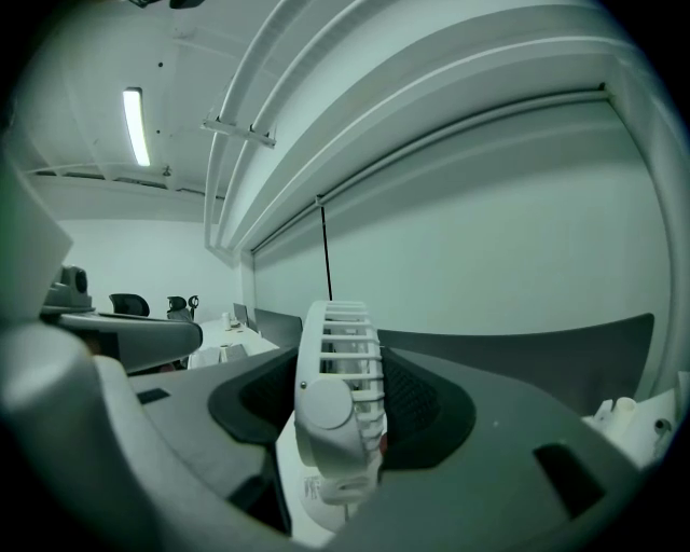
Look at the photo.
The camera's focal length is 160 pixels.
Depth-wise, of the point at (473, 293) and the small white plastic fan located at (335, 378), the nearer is the small white plastic fan located at (335, 378).
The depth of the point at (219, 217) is two thousand seven hundred seventy-eight millimetres.
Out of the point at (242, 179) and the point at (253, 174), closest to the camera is the point at (242, 179).
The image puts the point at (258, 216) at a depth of one thousand six hundred sixty-three millimetres.
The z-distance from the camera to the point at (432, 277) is six hundred twelve millimetres.
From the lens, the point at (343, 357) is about seventy-eight millimetres away.
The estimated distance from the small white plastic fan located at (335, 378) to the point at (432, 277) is six hundred fifty-six millimetres.
